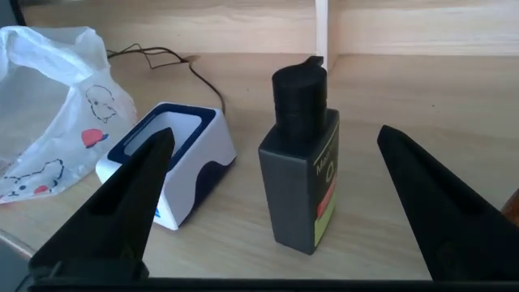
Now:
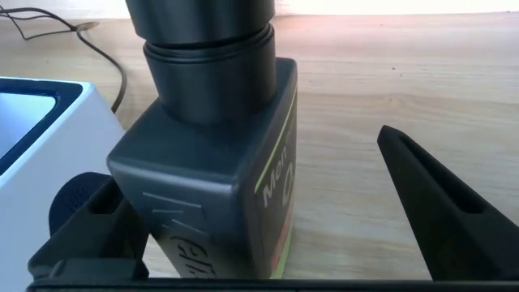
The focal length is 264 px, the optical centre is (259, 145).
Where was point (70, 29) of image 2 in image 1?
[181, 61]
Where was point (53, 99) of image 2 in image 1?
[199, 117]
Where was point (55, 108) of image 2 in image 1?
[202, 122]
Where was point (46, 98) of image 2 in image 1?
[195, 116]
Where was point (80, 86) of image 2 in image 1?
[214, 111]
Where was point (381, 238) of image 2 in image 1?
[394, 222]
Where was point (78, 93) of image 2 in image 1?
[213, 115]
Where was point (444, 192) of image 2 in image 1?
on the gripper
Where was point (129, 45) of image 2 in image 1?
[224, 76]
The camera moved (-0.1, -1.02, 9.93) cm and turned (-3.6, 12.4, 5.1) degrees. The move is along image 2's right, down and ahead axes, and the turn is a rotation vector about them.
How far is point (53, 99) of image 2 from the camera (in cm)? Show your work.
Match in image 1: (199, 117)
Lens distortion: small
Corrected for the turn = (199, 117) rotated by (3.6, -12.4, -5.1) degrees = (131, 106)
Shift in x = 131 - 53 = 78 px
Pixels from centre = 131 - 259 = -128 px
Depth = (focal length * move right - pixels from centre * move ahead) / shift = (264 * (-0.1) - (-128) * 9.93) / 78 = (-26.4 - (-1271.04)) / 78 = 1244.64 / 78 = 16.0 cm
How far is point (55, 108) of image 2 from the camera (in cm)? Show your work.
Match in image 1: (202, 122)
Lens distortion: small
Corrected for the turn = (202, 122) rotated by (3.6, -12.4, -5.1) degrees = (135, 111)
Shift in x = 135 - 55 = 80 px
Pixels from centre = 135 - 259 = -124 px
Depth = (focal length * move right - pixels from centre * move ahead) / shift = (264 * (-0.1) - (-124) * 9.93) / 80 = (-26.4 - (-1231.32)) / 80 = 1204.92 / 80 = 15.1 cm
